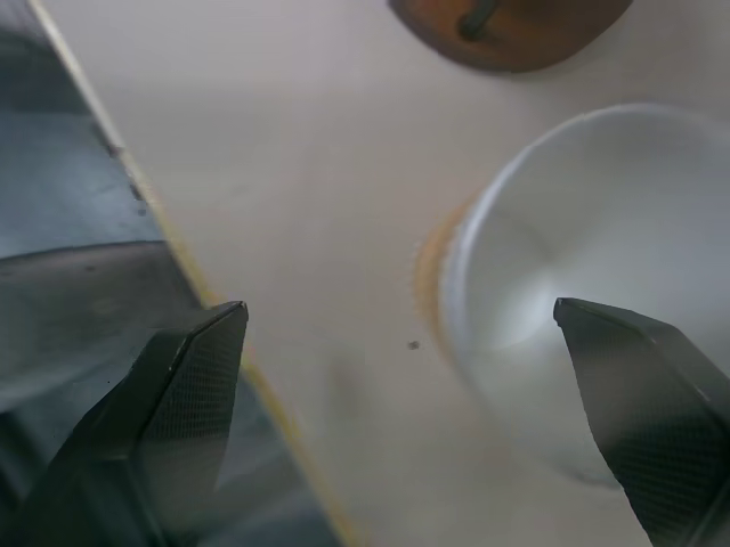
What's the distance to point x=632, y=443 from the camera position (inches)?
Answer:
3.0
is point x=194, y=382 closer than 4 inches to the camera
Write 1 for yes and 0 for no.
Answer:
1
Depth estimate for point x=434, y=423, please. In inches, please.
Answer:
6.6
